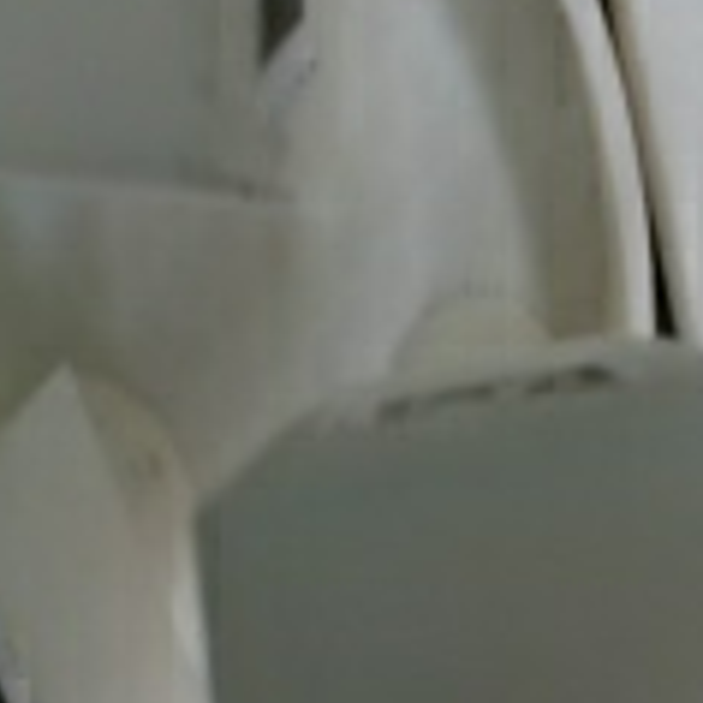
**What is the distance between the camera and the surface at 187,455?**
5.5in

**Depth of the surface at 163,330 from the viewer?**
5.4in

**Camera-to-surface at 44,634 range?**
4.2in

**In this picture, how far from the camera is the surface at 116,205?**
5.3in

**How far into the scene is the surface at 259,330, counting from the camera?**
5.3in

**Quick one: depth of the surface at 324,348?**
5.3in

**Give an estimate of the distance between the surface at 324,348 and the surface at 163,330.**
0.9in

